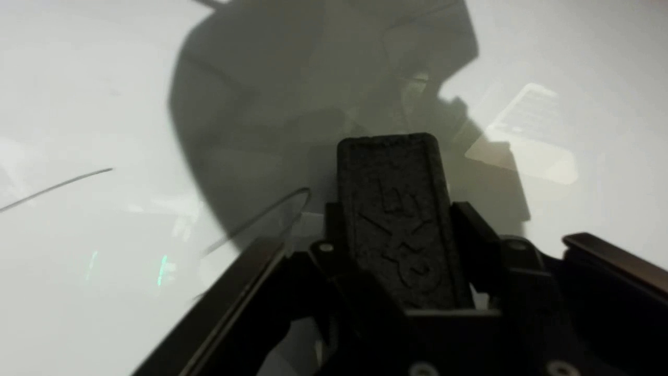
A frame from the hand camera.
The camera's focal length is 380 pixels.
Input: Depth to the spot at pixel (397, 257), please. Measure in mm.
Output: Roughly 141 mm.
Input: Quick one: depth of the dark rectangular block @ (392, 167) in mm?
Output: Roughly 161 mm.
Input: How far off is the spot at pixel (384, 249) from the dark rectangular block @ (392, 167) in mm?
Output: Roughly 37 mm.
Input: Looking at this photo, is the spot at pixel (601, 273) or the spot at pixel (453, 269) farther from where the picture was taken?
Output: The spot at pixel (453, 269).
Input: How far are the spot at pixel (594, 258) and the spot at pixel (601, 273) from each other in mm?
Output: Roughly 6 mm.
